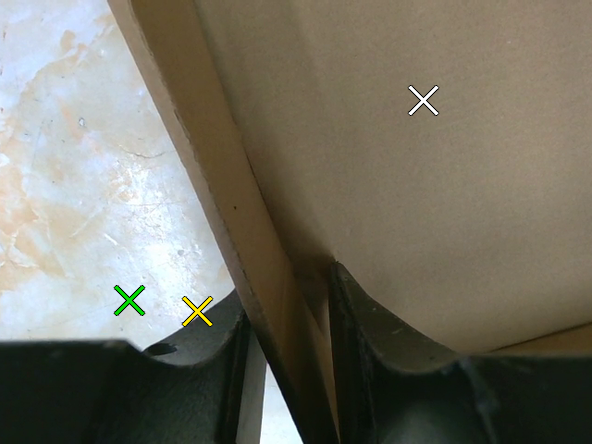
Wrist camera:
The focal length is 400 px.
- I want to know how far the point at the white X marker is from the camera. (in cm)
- The camera is 13.3 cm from the point at the white X marker.
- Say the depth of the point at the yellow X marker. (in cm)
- That's 15.9 cm.
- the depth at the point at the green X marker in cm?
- It's about 15.8 cm away.
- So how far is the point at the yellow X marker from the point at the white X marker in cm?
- About 11.5 cm.
